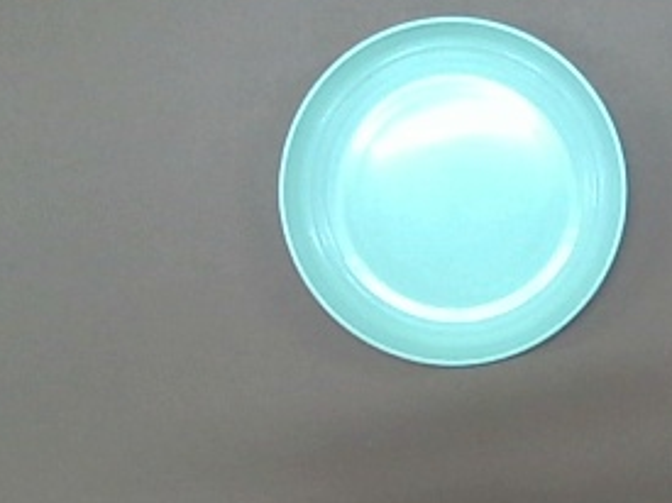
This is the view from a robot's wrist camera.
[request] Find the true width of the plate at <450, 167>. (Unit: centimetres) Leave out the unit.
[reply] 19.6
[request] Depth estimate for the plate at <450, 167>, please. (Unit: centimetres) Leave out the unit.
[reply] 55.5
